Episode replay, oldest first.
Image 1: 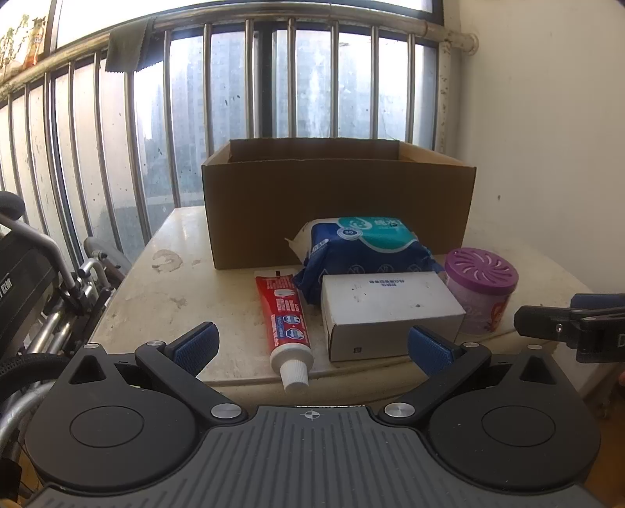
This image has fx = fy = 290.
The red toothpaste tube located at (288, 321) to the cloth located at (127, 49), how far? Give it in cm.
about 83.9 cm
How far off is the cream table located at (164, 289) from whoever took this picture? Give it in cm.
about 24.0 cm
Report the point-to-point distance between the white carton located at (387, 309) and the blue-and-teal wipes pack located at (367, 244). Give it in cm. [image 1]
about 4.8 cm
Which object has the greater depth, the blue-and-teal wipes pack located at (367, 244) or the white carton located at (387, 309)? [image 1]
the blue-and-teal wipes pack
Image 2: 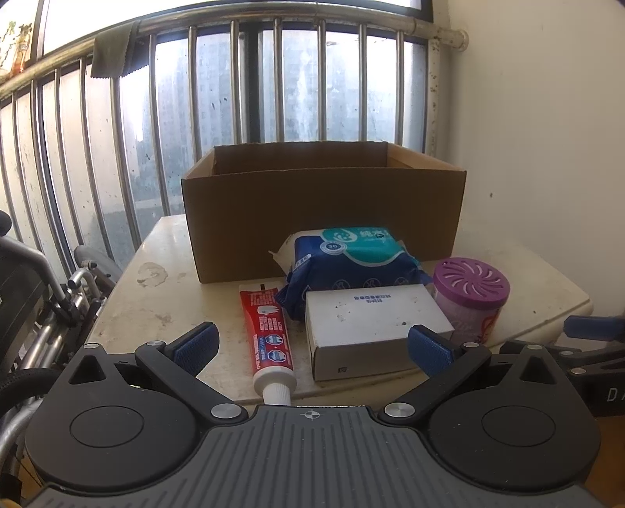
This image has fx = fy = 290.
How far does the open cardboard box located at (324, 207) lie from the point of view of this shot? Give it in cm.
about 24.1 cm
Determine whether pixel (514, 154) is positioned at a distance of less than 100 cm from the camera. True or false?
true
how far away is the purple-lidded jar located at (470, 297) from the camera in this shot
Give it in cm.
about 14.4 cm
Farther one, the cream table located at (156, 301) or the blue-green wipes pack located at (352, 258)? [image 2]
the cream table
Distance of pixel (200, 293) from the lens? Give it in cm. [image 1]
about 23.6 cm
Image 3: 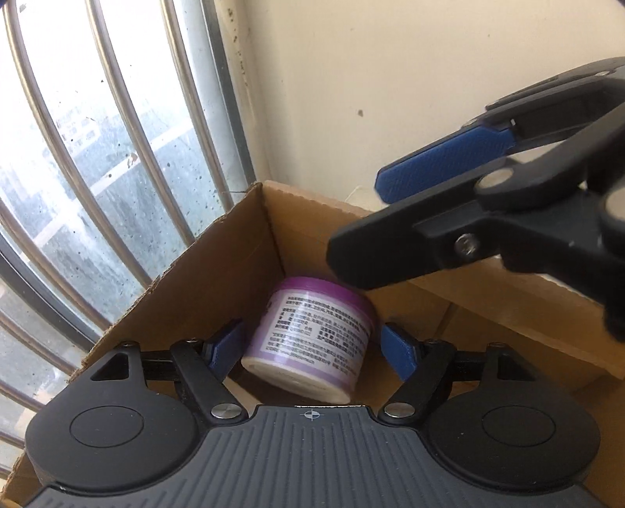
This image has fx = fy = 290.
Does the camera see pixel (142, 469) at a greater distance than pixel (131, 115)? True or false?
false
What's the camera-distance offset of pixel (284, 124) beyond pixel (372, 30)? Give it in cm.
about 25.4 cm
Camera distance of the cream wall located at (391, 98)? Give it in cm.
about 43.0 cm
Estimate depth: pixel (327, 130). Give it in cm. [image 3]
about 55.7 cm
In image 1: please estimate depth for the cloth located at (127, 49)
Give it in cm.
about 51.3 cm
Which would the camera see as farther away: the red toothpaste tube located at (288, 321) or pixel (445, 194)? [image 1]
pixel (445, 194)
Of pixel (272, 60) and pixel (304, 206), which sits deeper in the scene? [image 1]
pixel (272, 60)
